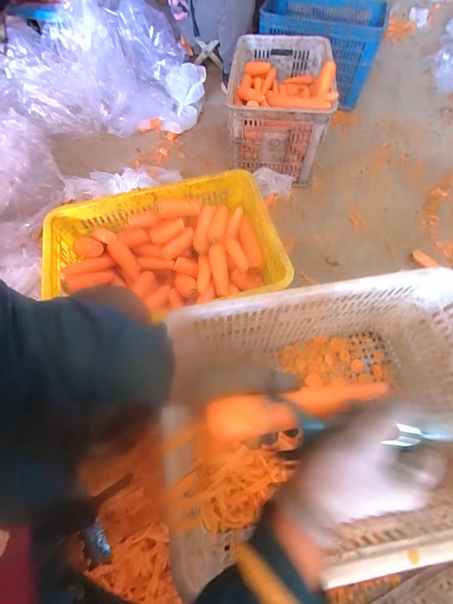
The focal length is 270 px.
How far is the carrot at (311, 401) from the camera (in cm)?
25.8
